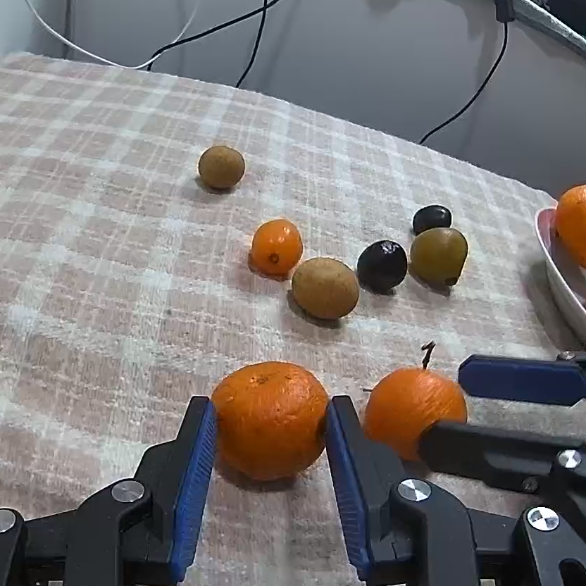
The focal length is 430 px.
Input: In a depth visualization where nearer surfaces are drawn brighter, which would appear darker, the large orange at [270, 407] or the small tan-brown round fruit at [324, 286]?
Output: the small tan-brown round fruit
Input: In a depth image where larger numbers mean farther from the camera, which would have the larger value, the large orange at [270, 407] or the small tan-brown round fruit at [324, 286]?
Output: the small tan-brown round fruit
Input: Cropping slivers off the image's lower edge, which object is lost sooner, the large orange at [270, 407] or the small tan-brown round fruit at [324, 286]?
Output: the large orange
